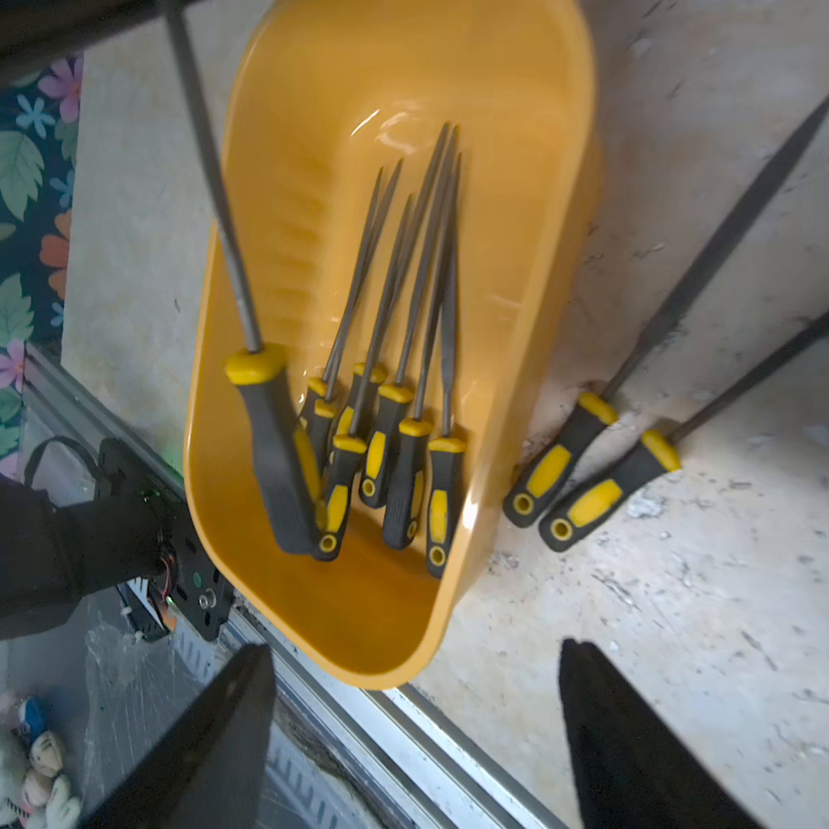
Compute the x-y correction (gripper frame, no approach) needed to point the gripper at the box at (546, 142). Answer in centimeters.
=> 5.5 centimeters to the right; 9.3 centimeters up
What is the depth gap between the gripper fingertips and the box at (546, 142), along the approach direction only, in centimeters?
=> roughly 15.4 centimeters
